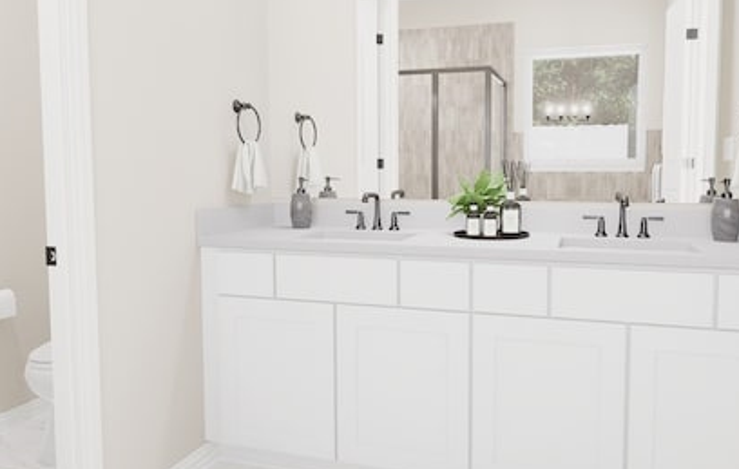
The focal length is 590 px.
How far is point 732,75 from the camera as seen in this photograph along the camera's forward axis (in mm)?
2003

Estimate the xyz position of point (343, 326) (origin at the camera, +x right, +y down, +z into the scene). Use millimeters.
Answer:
(-83, 311, 2032)

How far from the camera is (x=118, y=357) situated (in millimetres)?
1878

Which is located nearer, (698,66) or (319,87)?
(698,66)

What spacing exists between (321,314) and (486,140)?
975 mm

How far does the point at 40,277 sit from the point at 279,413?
1371mm

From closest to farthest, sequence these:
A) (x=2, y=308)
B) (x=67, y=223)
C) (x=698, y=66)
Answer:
(x=67, y=223)
(x=698, y=66)
(x=2, y=308)

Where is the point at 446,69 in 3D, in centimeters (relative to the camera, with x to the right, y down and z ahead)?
(33, -69, 241)

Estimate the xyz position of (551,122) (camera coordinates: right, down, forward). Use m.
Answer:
(0.73, -0.45, 2.27)

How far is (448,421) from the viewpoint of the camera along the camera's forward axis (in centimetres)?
193

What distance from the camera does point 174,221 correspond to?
6.88ft

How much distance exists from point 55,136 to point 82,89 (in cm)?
15

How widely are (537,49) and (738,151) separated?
83 centimetres

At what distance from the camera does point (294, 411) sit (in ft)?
7.01

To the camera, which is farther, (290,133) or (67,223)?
(290,133)

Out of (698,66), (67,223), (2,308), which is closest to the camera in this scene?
(67,223)

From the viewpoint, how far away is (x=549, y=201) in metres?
2.29

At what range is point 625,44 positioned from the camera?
7.05 ft

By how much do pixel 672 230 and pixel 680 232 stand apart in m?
0.03

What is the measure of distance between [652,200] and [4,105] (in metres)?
2.66

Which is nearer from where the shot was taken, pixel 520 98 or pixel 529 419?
pixel 529 419

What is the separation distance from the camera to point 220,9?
2.29 metres

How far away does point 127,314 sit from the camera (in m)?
1.90
